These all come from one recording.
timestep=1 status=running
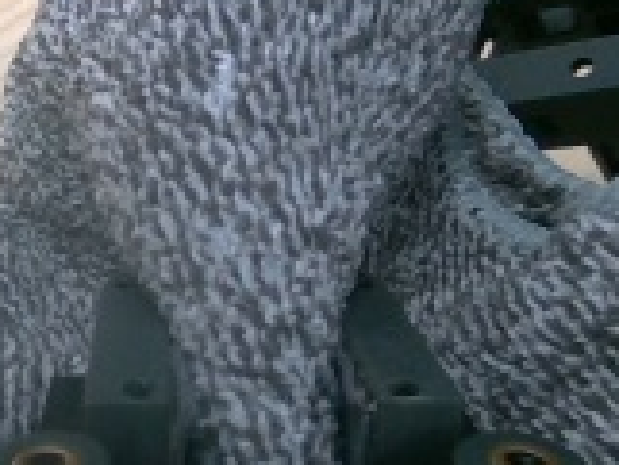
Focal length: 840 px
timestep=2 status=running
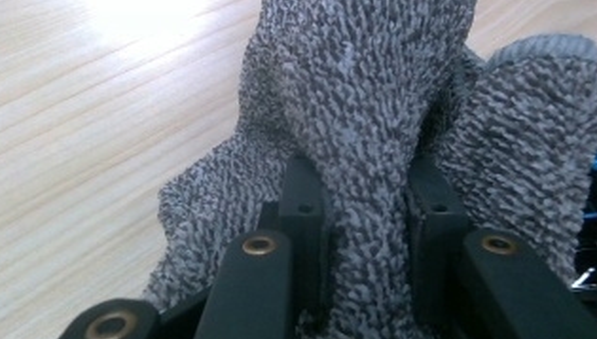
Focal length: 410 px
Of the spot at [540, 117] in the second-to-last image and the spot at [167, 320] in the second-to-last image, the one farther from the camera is the spot at [540, 117] in the second-to-last image.
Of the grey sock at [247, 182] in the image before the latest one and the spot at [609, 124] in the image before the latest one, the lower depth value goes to the grey sock at [247, 182] in the image before the latest one.
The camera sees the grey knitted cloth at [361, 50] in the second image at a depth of 8.6 centimetres.
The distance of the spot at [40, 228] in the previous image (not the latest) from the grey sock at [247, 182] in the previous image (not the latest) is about 4.0 centimetres.
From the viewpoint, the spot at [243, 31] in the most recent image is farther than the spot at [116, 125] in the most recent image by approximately 3.0 centimetres.
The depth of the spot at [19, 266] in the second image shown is 13.2 centimetres.
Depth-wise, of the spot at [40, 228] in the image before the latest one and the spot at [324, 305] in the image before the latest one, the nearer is the spot at [324, 305] in the image before the latest one.
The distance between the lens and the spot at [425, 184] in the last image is 8.2 centimetres.
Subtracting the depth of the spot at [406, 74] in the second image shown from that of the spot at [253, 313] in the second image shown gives -3.1 centimetres.
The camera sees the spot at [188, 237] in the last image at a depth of 9.6 centimetres.
